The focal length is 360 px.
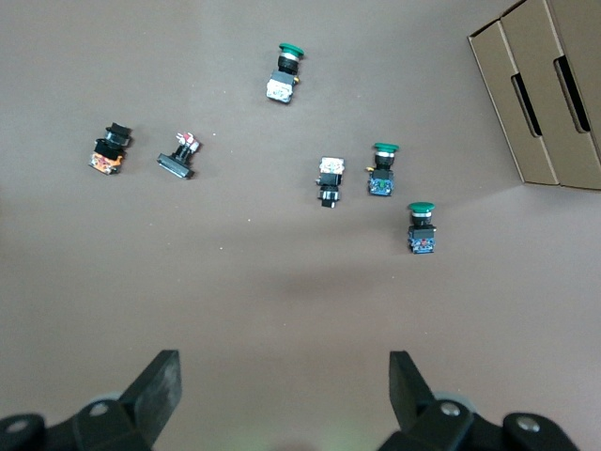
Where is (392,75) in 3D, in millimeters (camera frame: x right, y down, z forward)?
(137, -230, 549)

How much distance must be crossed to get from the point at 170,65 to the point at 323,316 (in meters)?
0.472

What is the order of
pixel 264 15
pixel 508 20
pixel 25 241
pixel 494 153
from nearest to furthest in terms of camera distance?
pixel 508 20
pixel 264 15
pixel 494 153
pixel 25 241

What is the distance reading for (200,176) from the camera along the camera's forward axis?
1.911 feet

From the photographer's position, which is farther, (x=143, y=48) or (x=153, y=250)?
(x=153, y=250)

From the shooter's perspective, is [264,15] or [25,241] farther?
[25,241]

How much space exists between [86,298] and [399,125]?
600 millimetres

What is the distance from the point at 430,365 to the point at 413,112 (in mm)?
434

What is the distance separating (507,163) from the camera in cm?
57.3

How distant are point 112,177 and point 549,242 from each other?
28.58 inches

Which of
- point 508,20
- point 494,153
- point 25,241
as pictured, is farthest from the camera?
point 25,241

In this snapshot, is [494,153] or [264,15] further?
[494,153]

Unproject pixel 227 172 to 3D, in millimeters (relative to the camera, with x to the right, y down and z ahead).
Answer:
(-120, -87, 581)

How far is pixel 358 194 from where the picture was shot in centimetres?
58.5

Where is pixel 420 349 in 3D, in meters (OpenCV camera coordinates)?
(0.206, 0.217, 0.637)

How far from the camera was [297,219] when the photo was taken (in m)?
0.595

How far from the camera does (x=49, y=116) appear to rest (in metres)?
0.567

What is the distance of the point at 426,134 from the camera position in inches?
22.28

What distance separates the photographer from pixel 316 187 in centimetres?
58.4

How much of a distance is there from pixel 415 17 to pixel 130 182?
1.671 ft

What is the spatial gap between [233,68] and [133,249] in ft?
1.104

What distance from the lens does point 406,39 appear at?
53.9cm

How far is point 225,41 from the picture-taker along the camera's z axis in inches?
21.36
